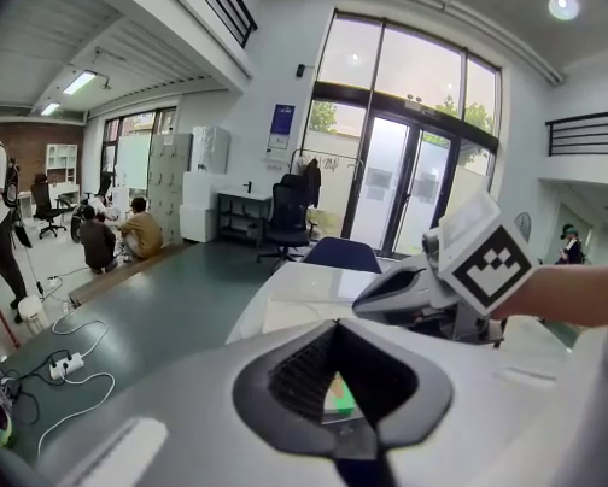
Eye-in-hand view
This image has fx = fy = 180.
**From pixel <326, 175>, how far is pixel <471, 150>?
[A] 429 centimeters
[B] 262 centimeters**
B

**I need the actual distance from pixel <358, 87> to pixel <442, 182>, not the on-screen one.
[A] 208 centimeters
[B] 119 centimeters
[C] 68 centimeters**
A

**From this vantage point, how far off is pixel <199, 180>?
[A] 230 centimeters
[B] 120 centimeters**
A

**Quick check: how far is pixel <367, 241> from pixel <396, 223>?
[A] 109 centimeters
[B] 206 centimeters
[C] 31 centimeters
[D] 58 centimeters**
D

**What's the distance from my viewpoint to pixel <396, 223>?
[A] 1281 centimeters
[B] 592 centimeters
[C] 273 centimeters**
C

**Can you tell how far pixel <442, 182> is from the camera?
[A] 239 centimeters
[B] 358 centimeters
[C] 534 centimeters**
A

